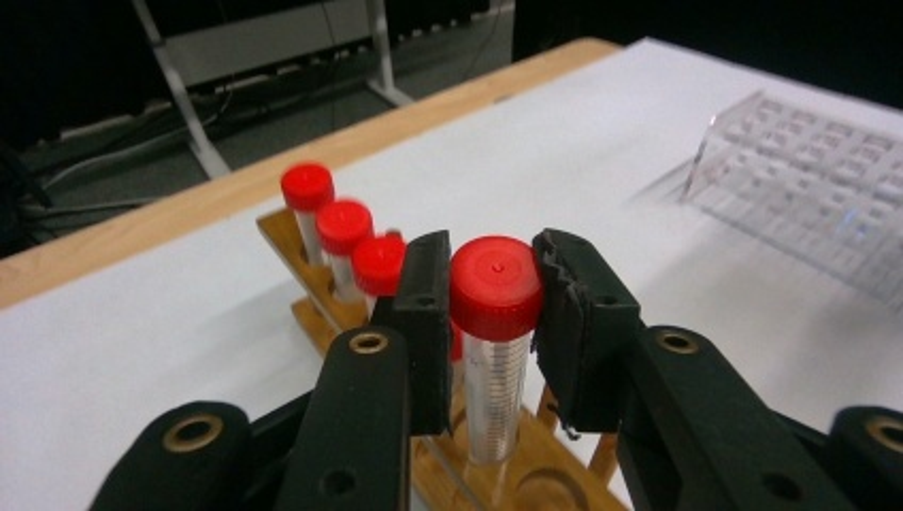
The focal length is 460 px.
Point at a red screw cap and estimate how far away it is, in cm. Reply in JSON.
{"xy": [343, 218], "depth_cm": 16.9}
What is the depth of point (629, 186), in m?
0.40
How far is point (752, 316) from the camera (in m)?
0.30
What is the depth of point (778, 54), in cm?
96.0
